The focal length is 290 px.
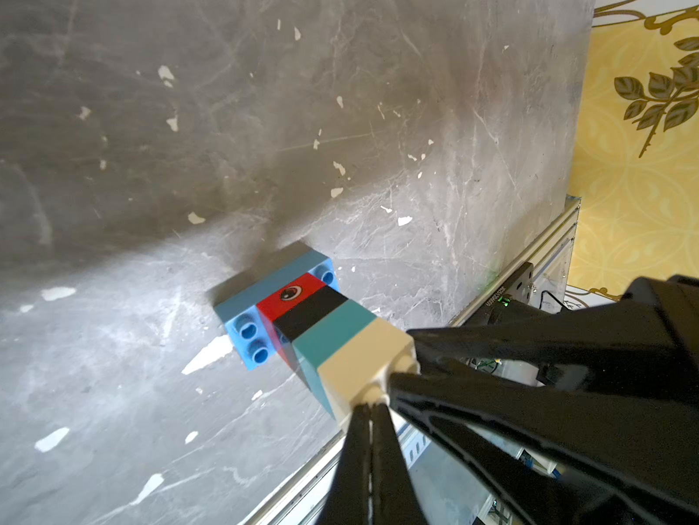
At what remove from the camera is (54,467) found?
5.19 inches

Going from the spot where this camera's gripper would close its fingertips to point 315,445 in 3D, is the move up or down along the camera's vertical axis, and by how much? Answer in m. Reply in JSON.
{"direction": "down", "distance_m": 0.084}

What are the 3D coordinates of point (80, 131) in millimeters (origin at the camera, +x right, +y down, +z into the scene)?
(-96, -44, 108)

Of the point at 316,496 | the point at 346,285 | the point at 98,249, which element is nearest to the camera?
the point at 98,249

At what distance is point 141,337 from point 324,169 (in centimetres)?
12.0

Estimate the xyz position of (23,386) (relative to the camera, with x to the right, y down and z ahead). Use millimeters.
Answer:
(-123, 44, 118)

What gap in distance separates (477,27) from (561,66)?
200 mm

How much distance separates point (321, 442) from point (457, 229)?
0.21 metres

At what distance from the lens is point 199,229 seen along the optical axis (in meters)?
0.14

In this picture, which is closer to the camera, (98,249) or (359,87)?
(98,249)

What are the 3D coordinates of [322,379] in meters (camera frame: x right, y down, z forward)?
(-0.009, 0.040, 0.108)

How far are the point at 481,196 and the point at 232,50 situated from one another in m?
0.25

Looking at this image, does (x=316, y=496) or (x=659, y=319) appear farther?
(x=316, y=496)

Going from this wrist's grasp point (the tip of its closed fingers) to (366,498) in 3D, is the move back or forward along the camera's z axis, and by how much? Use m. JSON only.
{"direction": "back", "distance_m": 0.034}

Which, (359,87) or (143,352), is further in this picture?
(359,87)

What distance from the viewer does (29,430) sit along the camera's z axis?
0.12 meters

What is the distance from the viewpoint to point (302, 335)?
0.12 meters

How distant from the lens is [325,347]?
116 mm

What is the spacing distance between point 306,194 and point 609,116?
1.809ft

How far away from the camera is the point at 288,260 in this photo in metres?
0.17

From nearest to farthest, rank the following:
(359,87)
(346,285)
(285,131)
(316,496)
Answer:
(285,131), (359,87), (346,285), (316,496)

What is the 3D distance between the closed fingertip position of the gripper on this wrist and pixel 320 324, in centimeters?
4.2

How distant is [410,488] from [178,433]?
0.15 meters

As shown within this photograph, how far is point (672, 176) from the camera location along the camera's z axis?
0.42 m

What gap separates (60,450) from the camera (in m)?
0.13

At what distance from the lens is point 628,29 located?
0.39 m

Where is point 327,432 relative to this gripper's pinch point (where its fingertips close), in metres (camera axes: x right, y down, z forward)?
(-0.022, 0.078, 0.141)
